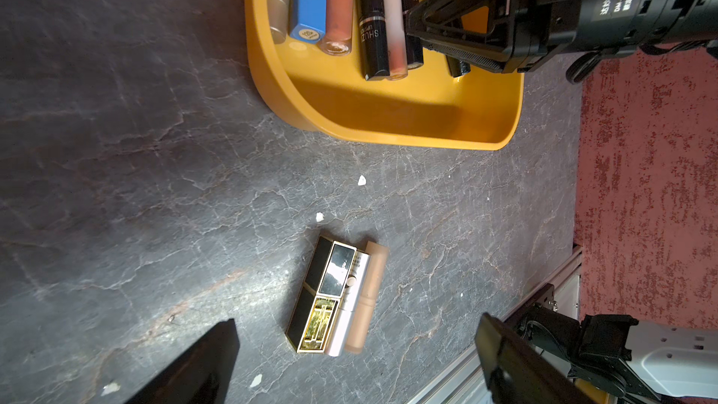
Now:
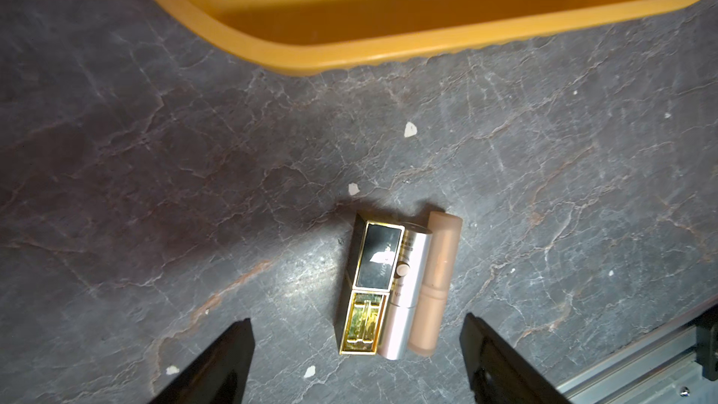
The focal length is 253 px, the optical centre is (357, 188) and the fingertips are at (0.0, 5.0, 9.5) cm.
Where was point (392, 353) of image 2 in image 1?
[334, 352]
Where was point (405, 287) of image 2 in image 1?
[350, 295]
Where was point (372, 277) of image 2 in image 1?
[331, 285]
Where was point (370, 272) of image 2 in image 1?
[330, 281]
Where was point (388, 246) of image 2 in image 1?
[345, 261]
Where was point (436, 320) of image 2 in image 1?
[366, 324]
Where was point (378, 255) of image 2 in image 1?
[337, 268]
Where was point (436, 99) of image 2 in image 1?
[379, 164]
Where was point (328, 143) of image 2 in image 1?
[307, 179]
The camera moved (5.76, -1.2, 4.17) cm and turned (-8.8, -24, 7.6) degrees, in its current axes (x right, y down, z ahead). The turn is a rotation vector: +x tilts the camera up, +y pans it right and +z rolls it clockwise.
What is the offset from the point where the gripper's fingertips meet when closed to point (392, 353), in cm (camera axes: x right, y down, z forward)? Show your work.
Same point in image 1: (334, 352)
Lens distortion: small
With the camera's turn undone = (334, 352) rotated by (8.8, 24, -7.6) degrees = (460, 304)
Shift in x = 460 - 392 = 68 px
Pixels from centre = 460 - 357 = 103 px
Depth = (focal length × move right - pixels from centre × move ahead) / shift = (253 × 5.76 - 103 × 4.17) / 68 = (1457.28 - 429.51) / 68 = 1027.77 / 68 = 15.1 cm
Right of the camera ≈ 2.1 cm
Down from the camera ≈ 9.2 cm
Offset = (right, down, depth) - fingertips = (2.1, 9.2, 15.1) - (0.0, 5.0, 9.5) = (2.1, 4.2, 5.6) cm
If I closed now, would that point be between the fingertips? no
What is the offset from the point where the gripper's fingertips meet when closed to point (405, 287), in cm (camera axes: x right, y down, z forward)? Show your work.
Same point in image 1: (350, 295)
Lens distortion: small
With the camera's turn undone = (350, 295) rotated by (8.8, 24, -7.6) degrees = (471, 251)
Shift in x = 471 - 405 = 66 px
Pixels from centre = 471 - 357 = 114 px
Depth = (focal length × move right - pixels from centre × move ahead) / shift = (253 × 5.76 - 114 × 4.17) / 66 = (1457.28 - 475.38) / 66 = 981.9 / 66 = 14.9 cm
Right of the camera ≈ 2.8 cm
Down from the camera ≈ 5.4 cm
Offset = (right, down, depth) - fingertips = (2.8, 5.4, 14.9) - (0.0, 5.0, 9.5) = (2.8, 0.4, 5.4) cm
If I closed now, would that point be between the fingertips? no
